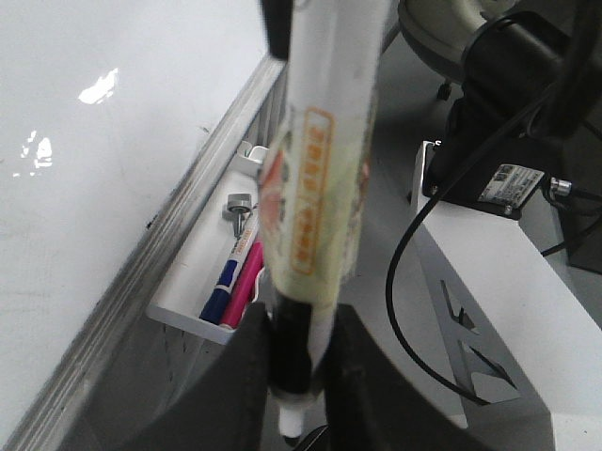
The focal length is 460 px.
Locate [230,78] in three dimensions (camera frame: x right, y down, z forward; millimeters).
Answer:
(-51, -92, 332)

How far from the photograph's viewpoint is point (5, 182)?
0.19 m

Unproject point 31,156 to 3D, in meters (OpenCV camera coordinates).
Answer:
(-0.115, -0.021, 0.199)

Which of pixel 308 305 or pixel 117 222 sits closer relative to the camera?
pixel 308 305

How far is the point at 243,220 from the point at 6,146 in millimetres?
290

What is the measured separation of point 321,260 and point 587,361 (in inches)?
16.85

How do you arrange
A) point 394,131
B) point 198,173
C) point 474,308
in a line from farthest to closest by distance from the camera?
point 394,131 > point 474,308 > point 198,173

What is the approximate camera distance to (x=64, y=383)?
0.19m

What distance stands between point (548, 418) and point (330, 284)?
0.41 m

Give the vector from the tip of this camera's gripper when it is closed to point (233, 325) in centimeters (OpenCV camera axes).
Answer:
(-5.7, 6.7, 27.4)

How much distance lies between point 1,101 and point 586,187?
1.491 ft

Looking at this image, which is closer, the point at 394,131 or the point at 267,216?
the point at 267,216

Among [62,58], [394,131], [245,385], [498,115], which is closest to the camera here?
[245,385]

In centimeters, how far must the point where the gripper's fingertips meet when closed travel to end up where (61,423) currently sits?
12.4

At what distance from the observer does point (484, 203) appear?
447 millimetres

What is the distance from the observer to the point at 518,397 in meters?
0.43

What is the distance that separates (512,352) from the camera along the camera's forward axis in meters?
0.41

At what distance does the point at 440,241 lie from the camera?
1.420 ft

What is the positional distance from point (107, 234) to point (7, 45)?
9.2 cm

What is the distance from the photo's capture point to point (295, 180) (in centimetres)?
7.5

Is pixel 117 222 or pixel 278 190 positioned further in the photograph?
pixel 117 222

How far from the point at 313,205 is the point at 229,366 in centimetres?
3.3

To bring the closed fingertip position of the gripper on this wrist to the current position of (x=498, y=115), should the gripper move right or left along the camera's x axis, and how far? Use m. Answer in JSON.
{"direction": "right", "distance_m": 0.162}

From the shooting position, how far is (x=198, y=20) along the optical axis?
1.040 feet

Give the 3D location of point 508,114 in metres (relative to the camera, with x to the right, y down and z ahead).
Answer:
(0.167, -0.075, 0.377)

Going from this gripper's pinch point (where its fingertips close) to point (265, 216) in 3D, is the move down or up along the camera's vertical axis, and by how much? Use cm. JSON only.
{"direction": "up", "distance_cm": 3.1}

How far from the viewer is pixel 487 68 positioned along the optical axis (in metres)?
0.38
